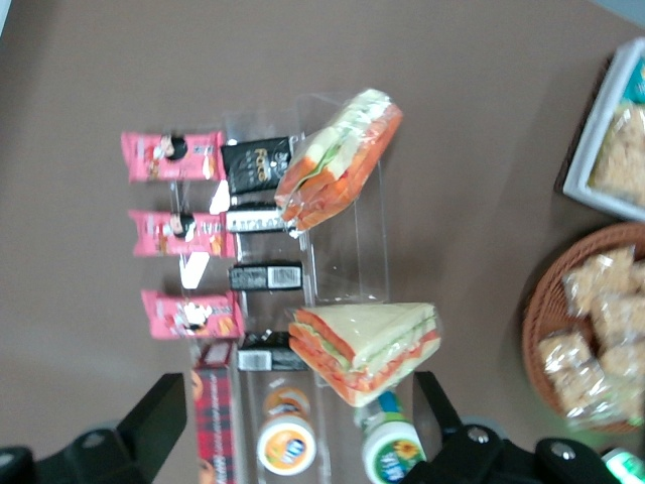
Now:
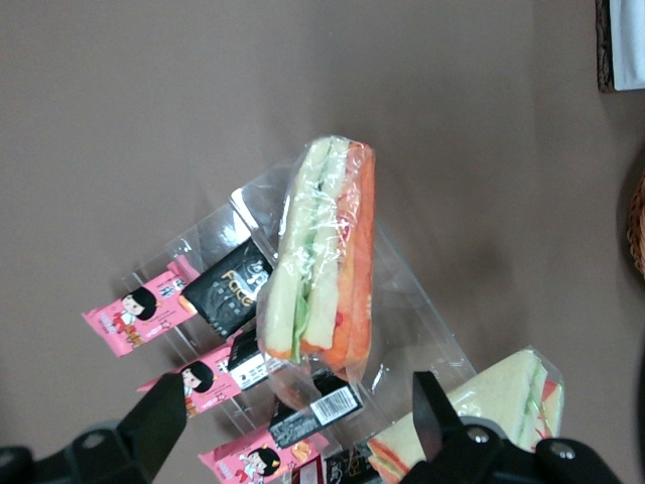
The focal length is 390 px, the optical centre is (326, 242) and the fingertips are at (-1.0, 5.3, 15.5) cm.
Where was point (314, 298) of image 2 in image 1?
[341, 151]
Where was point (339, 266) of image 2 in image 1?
[358, 150]
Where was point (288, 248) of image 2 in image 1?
[335, 124]
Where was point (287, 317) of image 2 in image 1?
[323, 149]
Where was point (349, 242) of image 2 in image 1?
[369, 144]
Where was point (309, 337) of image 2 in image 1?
[330, 167]
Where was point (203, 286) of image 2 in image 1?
[238, 149]
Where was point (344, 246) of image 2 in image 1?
[365, 144]
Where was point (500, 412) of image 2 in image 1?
[391, 318]
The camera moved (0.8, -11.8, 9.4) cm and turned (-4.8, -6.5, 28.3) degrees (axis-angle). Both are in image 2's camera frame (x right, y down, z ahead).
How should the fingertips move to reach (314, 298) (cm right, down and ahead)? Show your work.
Match in image 1: (341, 151)
Lens distortion: small
Corrected for the turn = (341, 151) rotated by (4.8, 6.5, -28.3) degrees = (330, 110)
Parallax in y = 110 − 298 = -188 px
Pixels from centre = 110 − 242 = -132 px
Depth = (focal length × move down − pixels from centre × move ahead) / parallax = (390 × (-11.8) − (-132) × 9.4) / (-188) = (-4602 − (-1240.8)) / (-188) = -3361.2 / (-188) = 17.9 cm
Right of the camera = (x − centre x) × depth / focal length = (314 − 326) × 17.9 / 390 = -0.6 cm
Down from the camera = (y − centre y) × depth / focal length = (298 − 242) × 17.9 / 390 = 2.6 cm
From the fingertips = (right, down, depth) − fingertips = (-0.6, 2.6, 17.9) − (-1.0, 5.3, 15.5) = (0.4, -2.7, 2.4) cm
Would the fingertips close on that exact spot? no
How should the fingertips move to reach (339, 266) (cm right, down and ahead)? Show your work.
Match in image 1: (358, 150)
Lens distortion: small
Corrected for the turn = (358, 150) rotated by (4.8, 6.5, -28.3) degrees = (345, 100)
Parallax in y = 100 − 266 = -166 px
Pixels from centre = 100 − 242 = -142 px
Depth = (focal length × move down − pixels from centre × move ahead) / parallax = (390 × (-11.8) − (-142) × 9.4) / (-166) = (-4602 − (-1334.8)) / (-166) = -3267.2 / (-166) = 19.7 cm
Right of the camera = (x − centre x) × depth / focal length = (339 − 326) × 19.7 / 390 = 0.7 cm
Down from the camera = (y − centre y) × depth / focal length = (266 − 242) × 19.7 / 390 = 1.2 cm
From the fingertips = (right, down, depth) − fingertips = (0.7, 1.2, 19.7) − (-1.0, 5.3, 15.5) = (1.7, -4.1, 4.2) cm
Would the fingertips close on that exact spot? no
